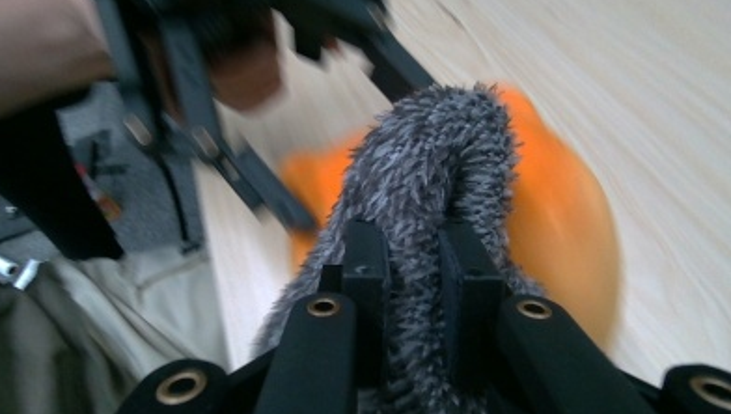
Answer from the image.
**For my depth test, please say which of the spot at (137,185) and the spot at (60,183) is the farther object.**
the spot at (137,185)

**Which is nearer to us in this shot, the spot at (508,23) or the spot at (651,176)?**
the spot at (651,176)

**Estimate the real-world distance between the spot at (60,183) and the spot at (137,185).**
around 89.4 centimeters

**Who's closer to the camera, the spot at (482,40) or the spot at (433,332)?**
the spot at (433,332)

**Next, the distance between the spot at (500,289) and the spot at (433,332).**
around 1.9 centimeters

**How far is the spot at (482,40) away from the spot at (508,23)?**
around 3.5 centimeters

